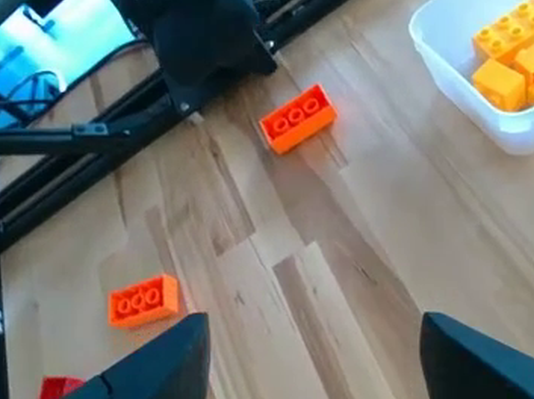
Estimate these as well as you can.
Determine the length of the orange block at (306, 114).
1) 3.2 cm
2) 6.6 cm
3) 13.4 cm
2)
Guess how far the orange block at (306, 114) is from the lens.
1) 44.9 cm
2) 66.9 cm
3) 99.7 cm
1)
